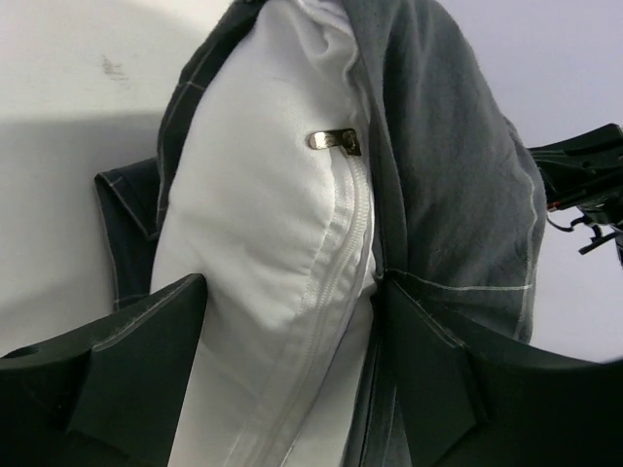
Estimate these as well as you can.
Question: distance from camera to point 78,281 (centimetres)? Roughly is fine. Return JSON.
Answer: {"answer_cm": 20}

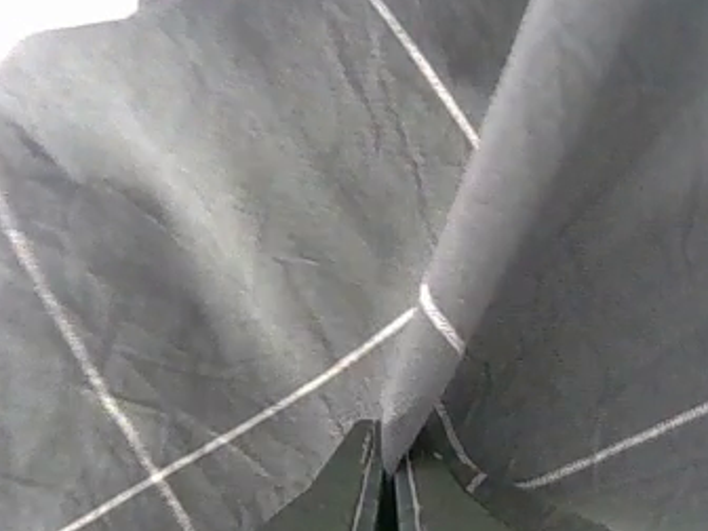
Question: distance from camera to point 182,407 (centimetres)? Roughly is fine. Return JSON.
Answer: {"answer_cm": 17}

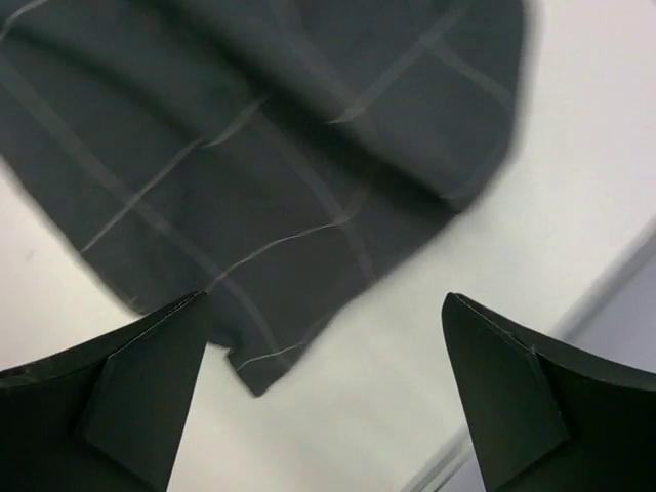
Question: distance from camera to point 482,424 (centimetres)? Roughly is fine. Return JSON.
Answer: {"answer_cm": 11}

